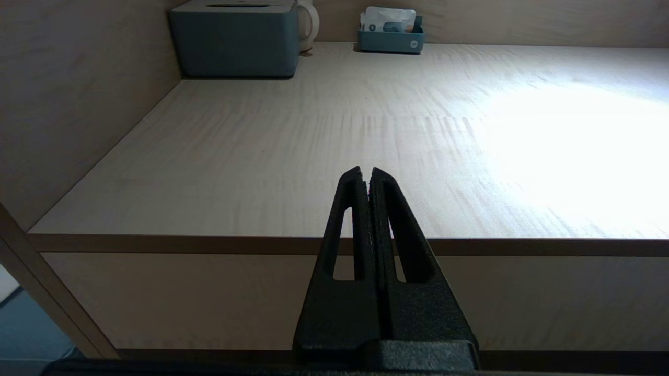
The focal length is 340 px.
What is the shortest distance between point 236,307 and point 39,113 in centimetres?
21.3

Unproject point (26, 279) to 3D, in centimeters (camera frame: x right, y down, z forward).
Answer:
(-24.7, 6.9, 26.8)

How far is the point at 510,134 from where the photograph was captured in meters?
0.364

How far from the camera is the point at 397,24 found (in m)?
0.564

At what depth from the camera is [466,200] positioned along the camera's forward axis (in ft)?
0.916

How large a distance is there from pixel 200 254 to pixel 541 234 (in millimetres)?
253

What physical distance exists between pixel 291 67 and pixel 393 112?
6.44 inches

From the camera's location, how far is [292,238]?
24.5cm

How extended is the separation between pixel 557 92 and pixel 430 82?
171 mm

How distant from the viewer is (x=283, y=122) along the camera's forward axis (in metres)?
0.375

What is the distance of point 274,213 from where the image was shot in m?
0.263

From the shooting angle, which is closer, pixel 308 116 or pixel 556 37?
pixel 308 116

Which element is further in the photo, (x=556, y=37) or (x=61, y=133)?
(x=556, y=37)

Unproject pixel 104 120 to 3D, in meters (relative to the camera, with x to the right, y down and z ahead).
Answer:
(-0.220, -0.069, 0.320)

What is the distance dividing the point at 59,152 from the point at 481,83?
49.3cm

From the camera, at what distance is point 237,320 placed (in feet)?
1.002

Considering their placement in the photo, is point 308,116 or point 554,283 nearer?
point 554,283

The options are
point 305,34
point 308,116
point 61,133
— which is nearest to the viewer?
point 61,133

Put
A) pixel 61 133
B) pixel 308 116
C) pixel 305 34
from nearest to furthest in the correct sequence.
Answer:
pixel 61 133, pixel 308 116, pixel 305 34

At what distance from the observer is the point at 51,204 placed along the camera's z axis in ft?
0.873

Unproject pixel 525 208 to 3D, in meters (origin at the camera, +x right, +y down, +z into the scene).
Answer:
(0.153, 0.012, 0.272)

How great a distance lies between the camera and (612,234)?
25.1 cm

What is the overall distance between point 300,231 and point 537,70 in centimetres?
50.0
